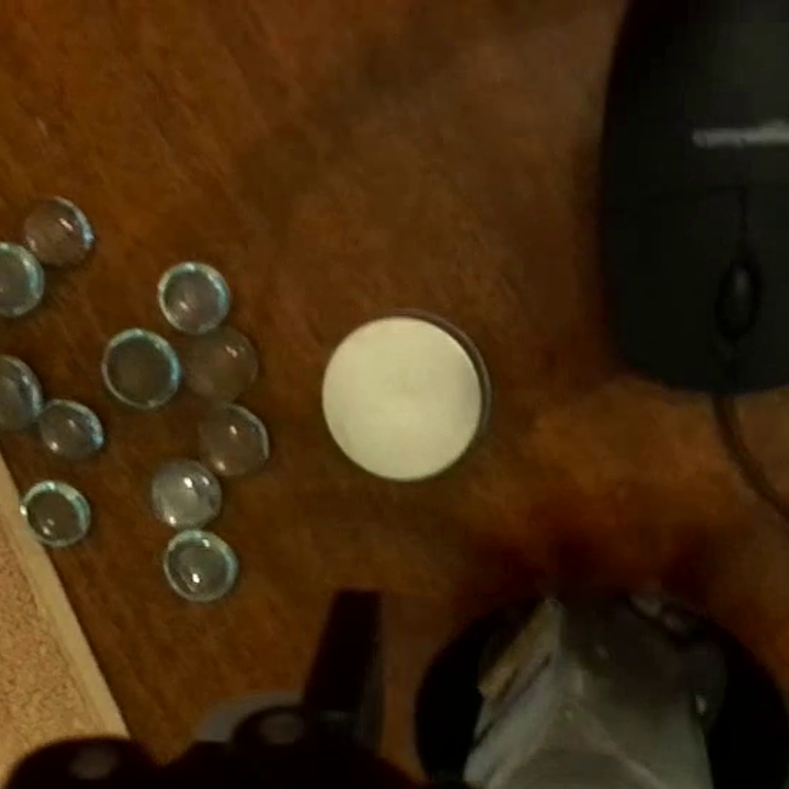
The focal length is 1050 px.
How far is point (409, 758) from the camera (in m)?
0.313
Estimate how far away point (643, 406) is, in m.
0.276
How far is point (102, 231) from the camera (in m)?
0.279
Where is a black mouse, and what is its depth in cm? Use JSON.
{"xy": [742, 215], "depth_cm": 23.0}
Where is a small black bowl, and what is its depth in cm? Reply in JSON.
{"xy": [756, 717], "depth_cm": 26.8}
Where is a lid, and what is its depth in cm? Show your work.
Pixel: (405, 399)
Edge pixels: (322, 397), (491, 397)
Apparent size = 491 - 322 = 169 px
Physical size: about 4.5 cm
Distance = focal length * physical size / apparent size = 1050 * 4.5 / 169 = 28.0 cm
